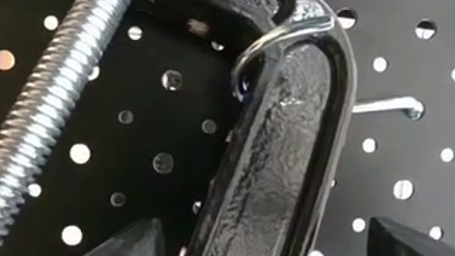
Putting the silver screw at (19, 167) into the spot the silver hook at (262, 43) currently occupies means moving it which way in the image, left or right?
Right
Seen from the wrist camera, should the robot steer its gripper right or left to retreat from the silver screw at (19, 167)?
Right
